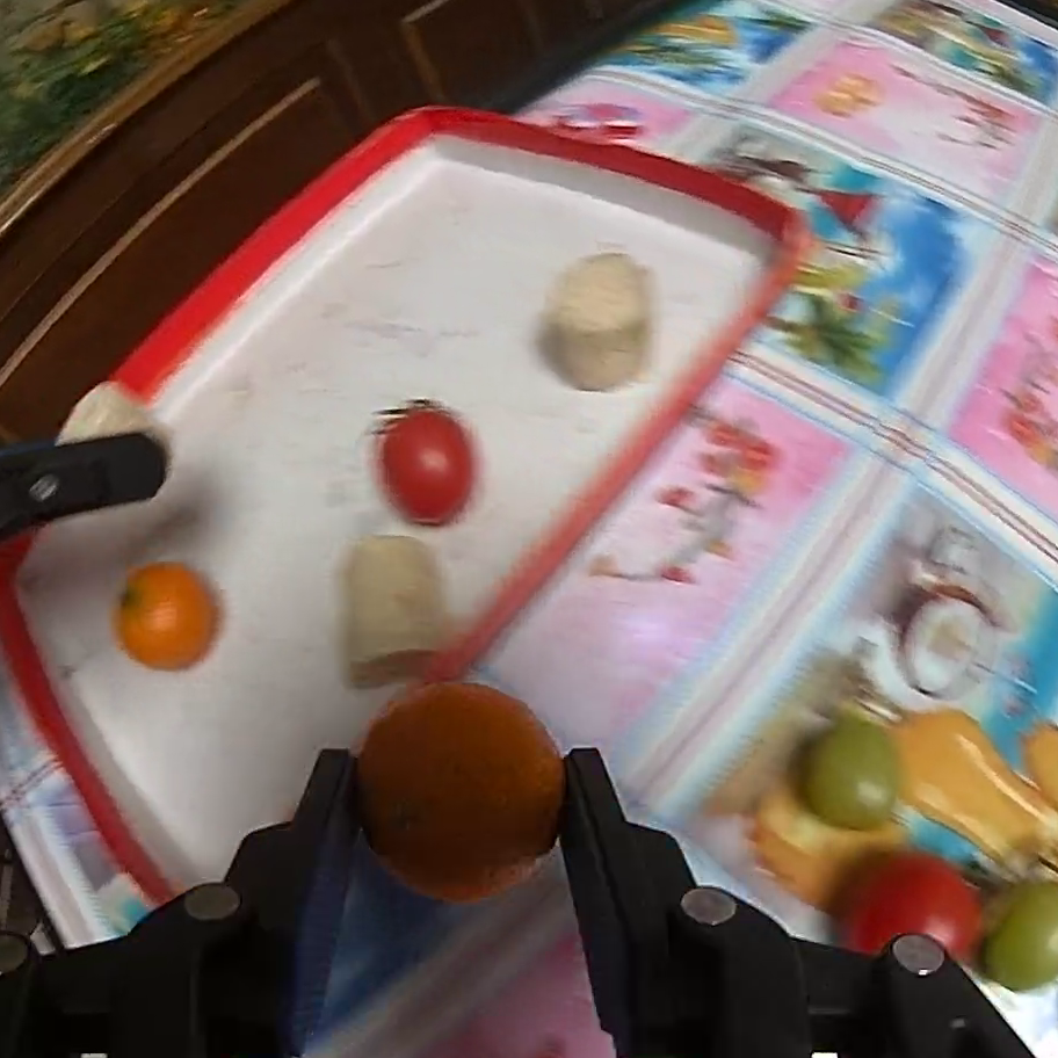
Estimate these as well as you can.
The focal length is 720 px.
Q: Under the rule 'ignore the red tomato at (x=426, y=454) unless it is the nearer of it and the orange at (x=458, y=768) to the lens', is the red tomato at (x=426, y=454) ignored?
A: yes
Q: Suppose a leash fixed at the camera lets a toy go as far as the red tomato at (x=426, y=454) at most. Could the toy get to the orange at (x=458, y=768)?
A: yes
